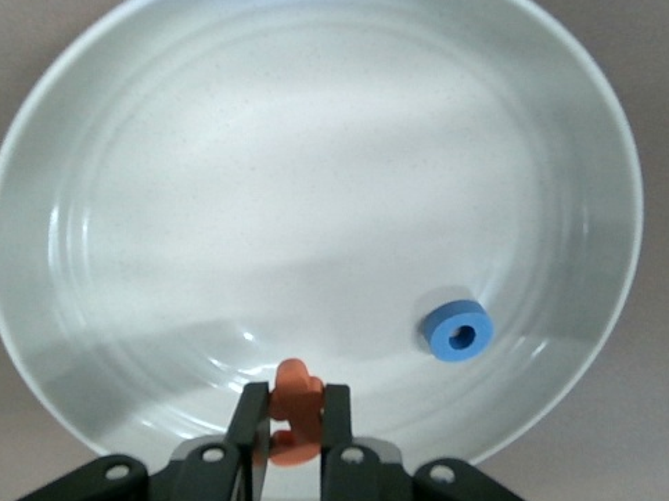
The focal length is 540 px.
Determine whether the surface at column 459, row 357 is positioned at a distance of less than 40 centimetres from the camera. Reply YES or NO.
YES
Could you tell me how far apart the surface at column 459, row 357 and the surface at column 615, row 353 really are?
75 millimetres
